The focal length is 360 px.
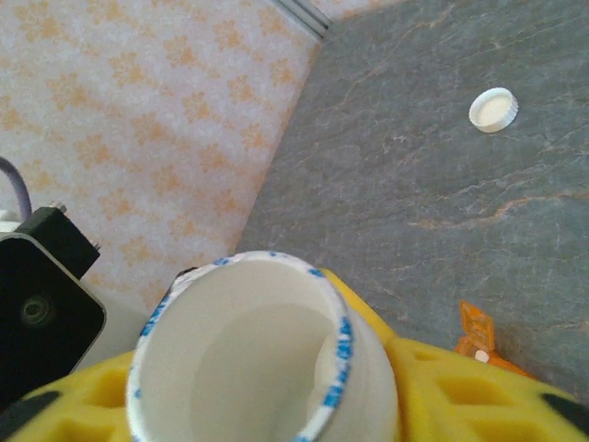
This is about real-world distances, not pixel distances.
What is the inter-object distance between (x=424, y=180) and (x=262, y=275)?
36.6 centimetres

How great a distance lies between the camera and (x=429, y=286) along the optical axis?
0.36m

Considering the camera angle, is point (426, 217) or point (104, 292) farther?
point (104, 292)

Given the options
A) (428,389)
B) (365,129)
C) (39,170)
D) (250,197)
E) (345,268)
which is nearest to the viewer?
(428,389)

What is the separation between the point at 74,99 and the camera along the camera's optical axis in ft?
1.82

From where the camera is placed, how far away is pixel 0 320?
8.6 cm

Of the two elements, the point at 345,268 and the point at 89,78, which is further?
the point at 89,78

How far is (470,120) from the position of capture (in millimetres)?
382

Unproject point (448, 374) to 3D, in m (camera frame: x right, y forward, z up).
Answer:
(0.029, 0.070, -0.031)

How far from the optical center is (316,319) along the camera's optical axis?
81mm

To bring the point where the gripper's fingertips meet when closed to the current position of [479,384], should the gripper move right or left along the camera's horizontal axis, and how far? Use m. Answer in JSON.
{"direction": "right", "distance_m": 0.035}

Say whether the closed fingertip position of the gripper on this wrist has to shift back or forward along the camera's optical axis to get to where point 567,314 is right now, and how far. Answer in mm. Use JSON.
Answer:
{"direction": "forward", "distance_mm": 172}

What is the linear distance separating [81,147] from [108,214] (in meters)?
0.12

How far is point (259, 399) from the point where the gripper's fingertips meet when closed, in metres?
0.01

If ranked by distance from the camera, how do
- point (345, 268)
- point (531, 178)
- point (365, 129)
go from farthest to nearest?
point (365, 129) → point (345, 268) → point (531, 178)

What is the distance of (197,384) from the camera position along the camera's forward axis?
7.4 centimetres

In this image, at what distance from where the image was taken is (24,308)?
90 millimetres

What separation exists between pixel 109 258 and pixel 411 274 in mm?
525

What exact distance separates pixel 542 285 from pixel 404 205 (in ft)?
0.54

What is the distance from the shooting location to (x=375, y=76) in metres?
0.53

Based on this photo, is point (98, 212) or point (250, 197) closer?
point (98, 212)

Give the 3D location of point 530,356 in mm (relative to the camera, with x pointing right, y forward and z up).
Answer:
(179, 275, -107)

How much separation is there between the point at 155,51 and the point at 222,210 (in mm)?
306

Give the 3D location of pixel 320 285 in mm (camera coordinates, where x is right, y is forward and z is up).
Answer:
(4, 69, -13)

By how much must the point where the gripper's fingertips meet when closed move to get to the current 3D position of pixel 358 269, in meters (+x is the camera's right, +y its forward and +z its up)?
(0.073, 0.346, -0.027)

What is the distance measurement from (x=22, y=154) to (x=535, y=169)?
26.21 inches

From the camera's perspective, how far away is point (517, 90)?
1.153ft
